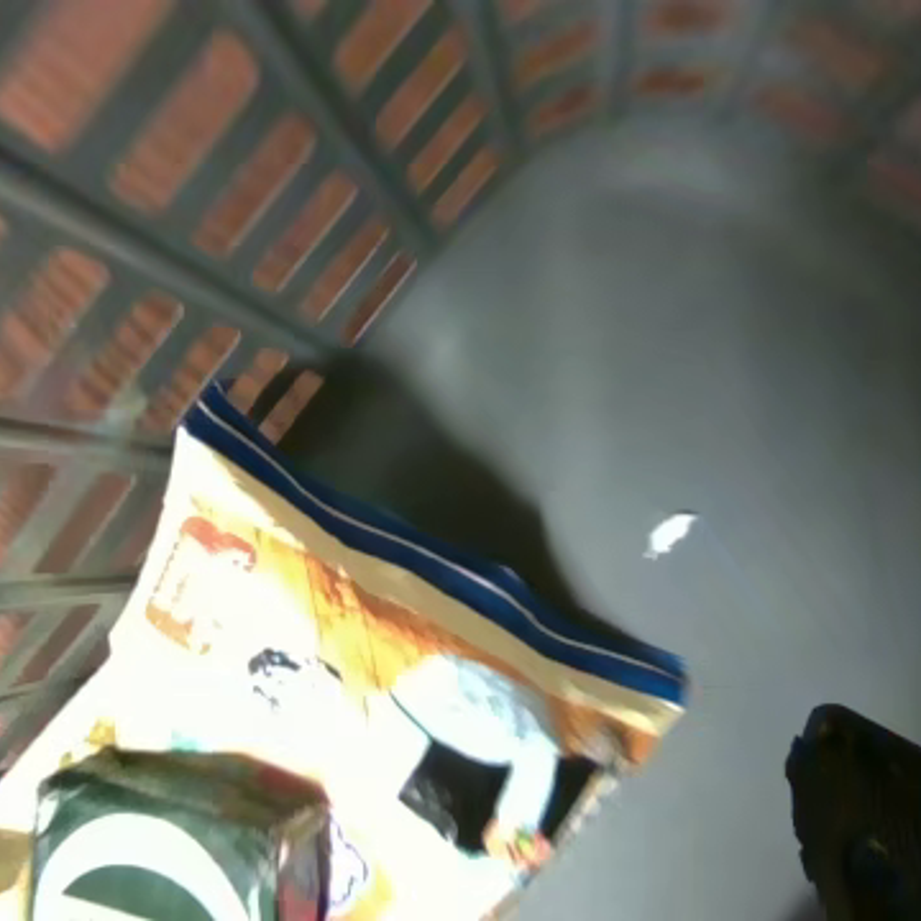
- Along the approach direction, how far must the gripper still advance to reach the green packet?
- About 1.9 inches along the axis.
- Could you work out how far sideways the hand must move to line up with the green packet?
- 1.6 inches left or so.
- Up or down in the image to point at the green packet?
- It's down.
